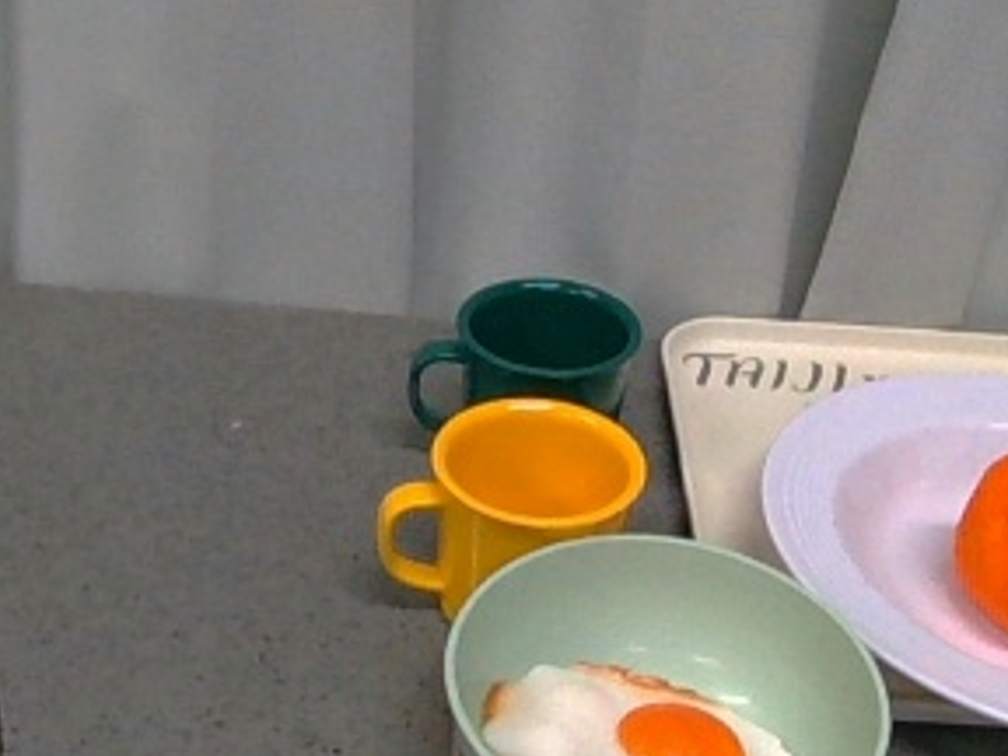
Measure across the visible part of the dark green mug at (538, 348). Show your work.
True size ~ 9.3 cm
Edges: (415, 358), (638, 341)
Size in the image = sqrt((638 - 415)**2 + (358 - 341)**2) = 224 px
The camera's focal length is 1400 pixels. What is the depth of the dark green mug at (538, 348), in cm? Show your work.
Depth = focal length * true size / size in the image = 1400 * 9.3 / 224 = 58.1 cm
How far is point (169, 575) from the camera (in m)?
0.540
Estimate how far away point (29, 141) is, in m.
0.689
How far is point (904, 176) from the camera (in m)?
0.646
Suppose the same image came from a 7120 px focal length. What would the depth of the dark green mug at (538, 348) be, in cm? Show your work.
Depth = focal length * true size / size in the image = 7120 * 9.3 / 224 = 295.6 cm
